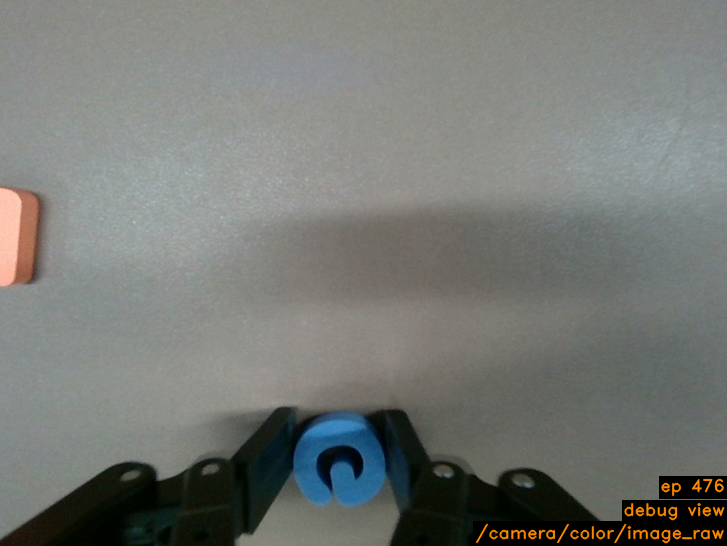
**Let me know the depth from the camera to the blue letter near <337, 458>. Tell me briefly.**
14.6cm or so.

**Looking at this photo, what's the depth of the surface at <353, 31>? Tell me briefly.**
I'd estimate 13.8cm.

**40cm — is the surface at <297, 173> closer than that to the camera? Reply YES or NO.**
YES

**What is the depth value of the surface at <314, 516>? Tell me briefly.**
The camera is 15.7cm from the surface at <314, 516>.

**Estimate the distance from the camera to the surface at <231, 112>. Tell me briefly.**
It's 14.1cm away.

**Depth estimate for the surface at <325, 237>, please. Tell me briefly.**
That's 14.6cm.

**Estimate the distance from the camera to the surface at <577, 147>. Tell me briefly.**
Its depth is about 14.2cm.

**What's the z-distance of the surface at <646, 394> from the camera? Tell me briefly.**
It's about 15.2cm away.

